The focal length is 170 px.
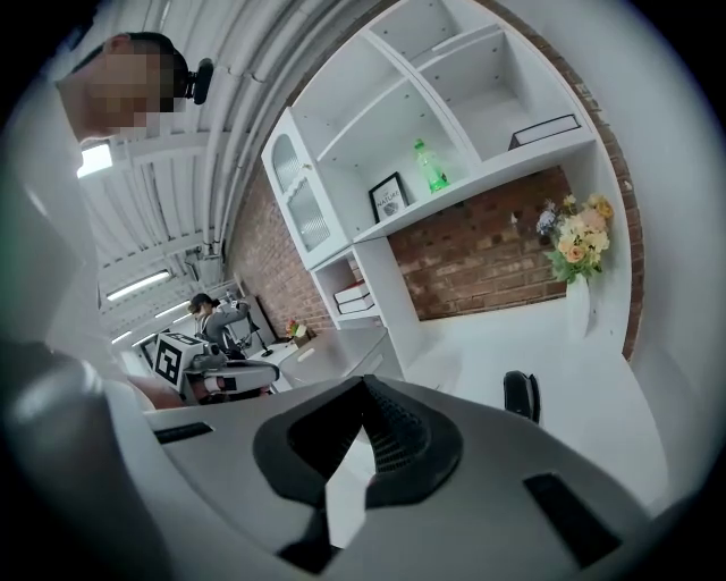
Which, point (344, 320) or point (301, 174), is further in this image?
point (344, 320)

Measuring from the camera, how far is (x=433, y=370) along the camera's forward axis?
1.799ft

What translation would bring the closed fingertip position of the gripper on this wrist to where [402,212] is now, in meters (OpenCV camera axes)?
(0.110, -0.263, 0.311)

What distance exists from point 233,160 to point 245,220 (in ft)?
2.63

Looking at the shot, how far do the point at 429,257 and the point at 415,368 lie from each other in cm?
46.6

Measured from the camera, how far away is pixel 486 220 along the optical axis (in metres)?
0.53

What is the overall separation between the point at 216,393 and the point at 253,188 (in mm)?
1962

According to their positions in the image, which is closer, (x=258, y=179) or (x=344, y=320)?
(x=344, y=320)

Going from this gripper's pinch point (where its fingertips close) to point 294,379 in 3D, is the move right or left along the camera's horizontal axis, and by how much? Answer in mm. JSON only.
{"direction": "left", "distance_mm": 188}

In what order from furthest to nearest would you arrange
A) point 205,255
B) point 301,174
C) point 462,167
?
1. point 205,255
2. point 301,174
3. point 462,167

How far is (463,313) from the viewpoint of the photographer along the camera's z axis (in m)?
0.71

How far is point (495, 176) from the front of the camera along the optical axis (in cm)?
29.3

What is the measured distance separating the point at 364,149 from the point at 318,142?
0.19m

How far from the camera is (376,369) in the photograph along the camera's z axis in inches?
15.59

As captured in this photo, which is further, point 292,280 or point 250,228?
point 250,228

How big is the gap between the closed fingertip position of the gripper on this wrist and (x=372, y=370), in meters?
0.31

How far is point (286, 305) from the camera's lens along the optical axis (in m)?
1.82

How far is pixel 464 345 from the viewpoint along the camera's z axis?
0.59 m

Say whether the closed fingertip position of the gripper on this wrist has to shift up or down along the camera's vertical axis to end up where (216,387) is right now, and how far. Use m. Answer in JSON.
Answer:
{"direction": "down", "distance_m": 0.078}

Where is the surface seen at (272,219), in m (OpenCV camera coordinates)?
(-0.807, -0.663, 1.375)

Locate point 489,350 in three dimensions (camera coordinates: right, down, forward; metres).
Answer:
(0.438, 0.196, 0.500)

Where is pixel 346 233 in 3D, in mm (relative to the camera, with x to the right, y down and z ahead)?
(-53, -197, 543)

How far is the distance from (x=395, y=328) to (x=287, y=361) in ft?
1.37

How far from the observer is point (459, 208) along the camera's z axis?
56.6 cm

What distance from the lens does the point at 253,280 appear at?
7.421 feet

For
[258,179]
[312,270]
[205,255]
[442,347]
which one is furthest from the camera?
[205,255]

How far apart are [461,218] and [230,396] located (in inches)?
32.36
